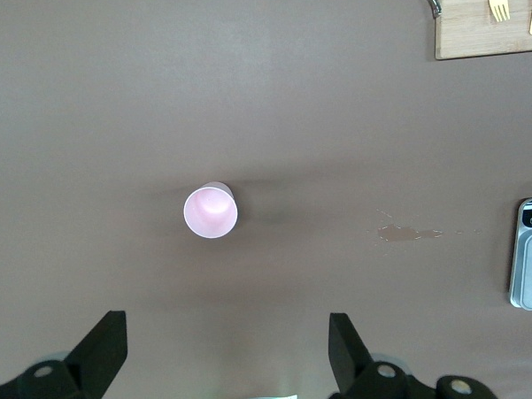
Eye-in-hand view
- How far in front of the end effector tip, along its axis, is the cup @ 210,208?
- about 39.9 centimetres
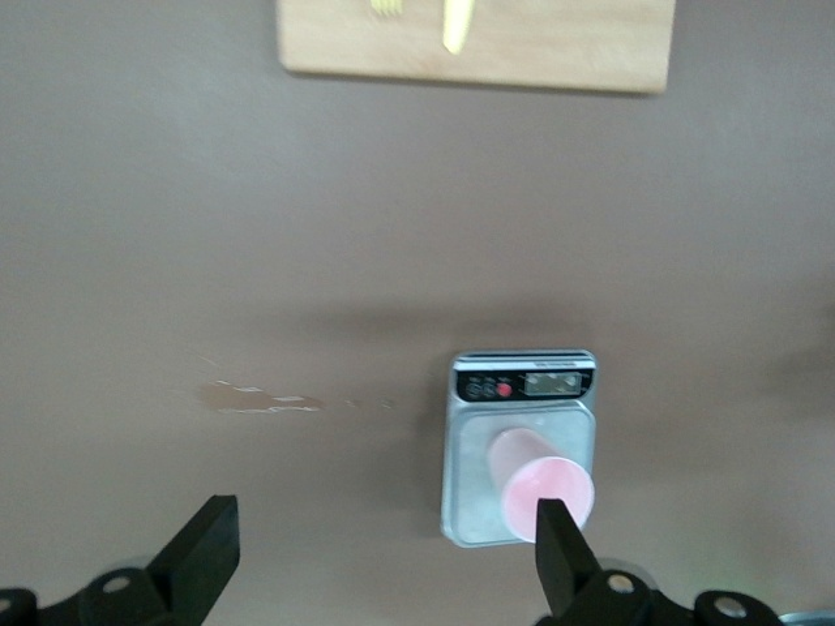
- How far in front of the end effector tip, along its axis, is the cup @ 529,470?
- about 23.1 centimetres
